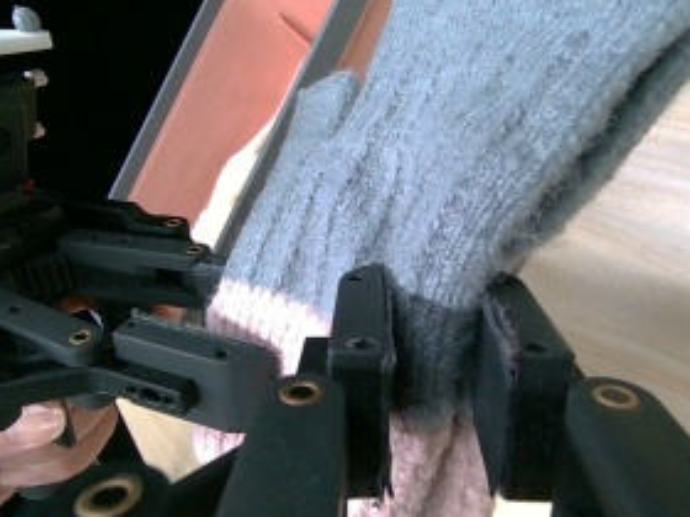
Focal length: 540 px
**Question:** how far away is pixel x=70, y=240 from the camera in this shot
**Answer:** 174 mm.

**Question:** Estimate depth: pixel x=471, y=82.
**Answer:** 104 mm.

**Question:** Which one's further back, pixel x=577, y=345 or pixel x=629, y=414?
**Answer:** Pixel x=577, y=345.

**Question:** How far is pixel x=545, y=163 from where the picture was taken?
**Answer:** 86 mm.

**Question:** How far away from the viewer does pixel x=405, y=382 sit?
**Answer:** 93 mm.

